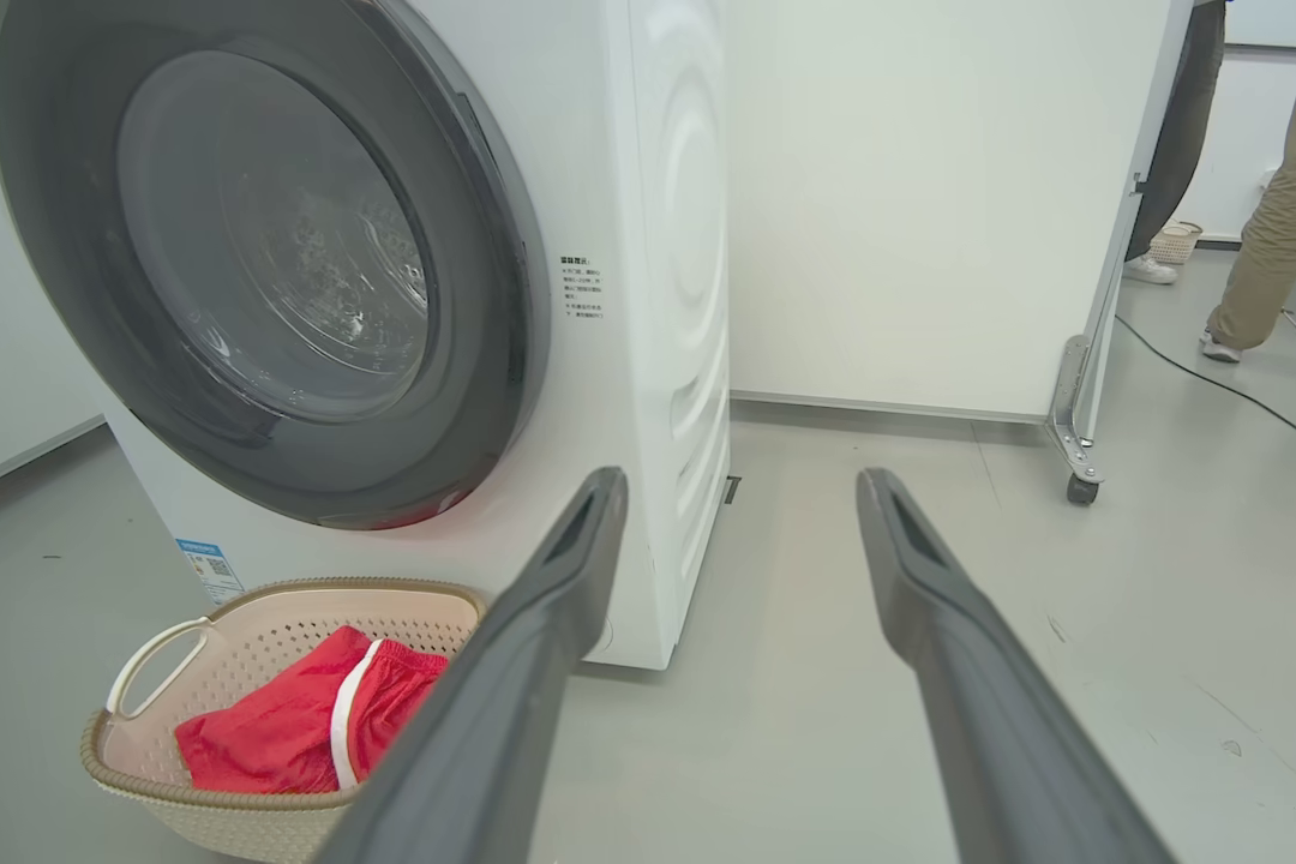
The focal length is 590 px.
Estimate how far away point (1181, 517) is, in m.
0.857
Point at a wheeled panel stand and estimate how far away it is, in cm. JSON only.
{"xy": [1084, 481], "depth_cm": 87.7}
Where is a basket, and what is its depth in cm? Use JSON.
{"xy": [273, 625], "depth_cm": 57.2}
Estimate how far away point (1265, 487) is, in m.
0.918
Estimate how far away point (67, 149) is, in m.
0.403
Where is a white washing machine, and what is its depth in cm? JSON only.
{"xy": [369, 199], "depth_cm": 42.7}
